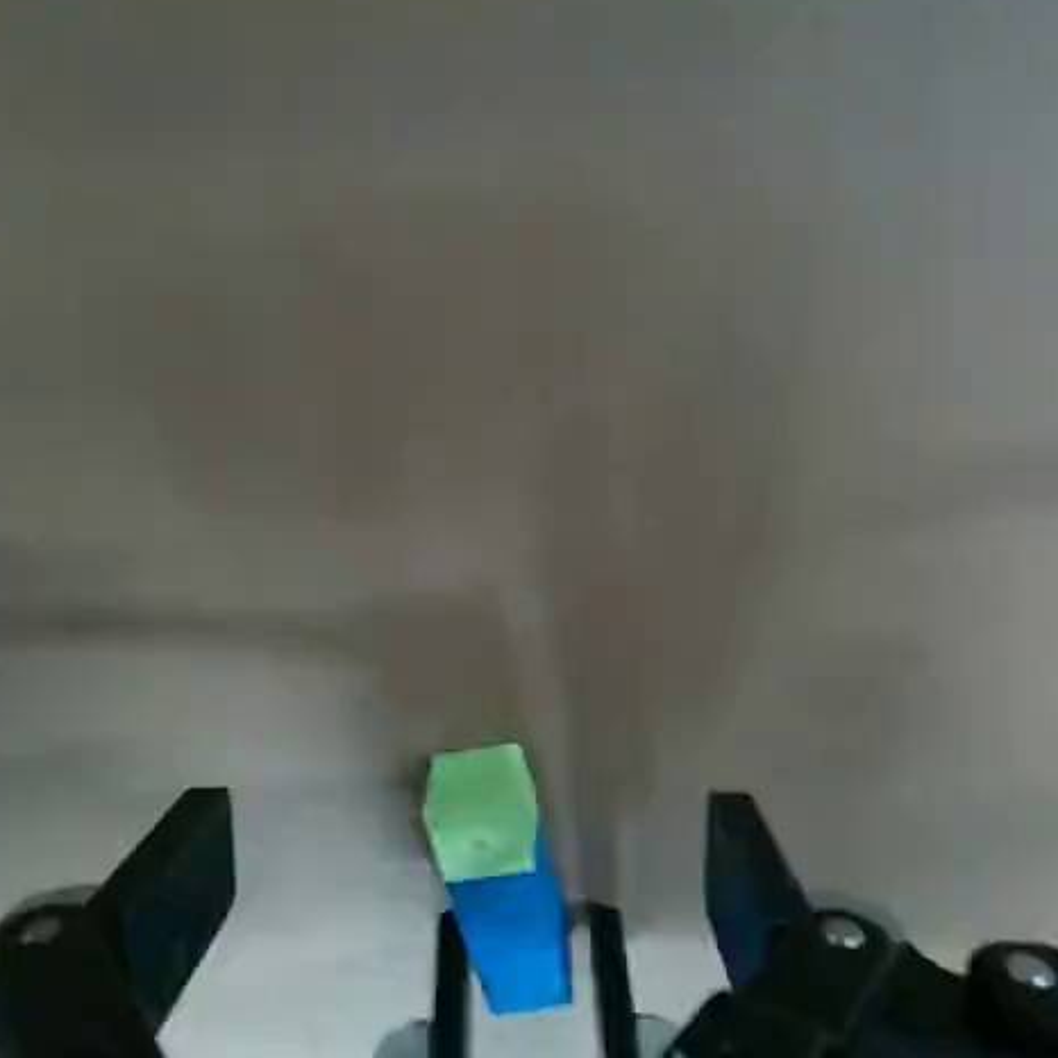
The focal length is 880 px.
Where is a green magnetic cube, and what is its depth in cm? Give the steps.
Location: (480, 809)
Endpoints: (471, 750), (489, 876)
Size in the image = √((489 − 471)² + (876 − 750)²) = 127 px
True size ≈ 2.5 cm
Distance = focal length × true size ÷ size in the image = 880 × 2.5 ÷ 127 = 17.3 cm
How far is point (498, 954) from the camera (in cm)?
18.1
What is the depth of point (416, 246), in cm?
15.6
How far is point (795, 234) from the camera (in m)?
0.152
